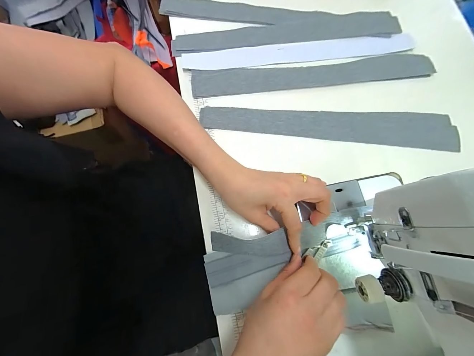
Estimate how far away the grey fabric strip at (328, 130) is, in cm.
32.4
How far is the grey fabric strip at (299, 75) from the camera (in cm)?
34.5
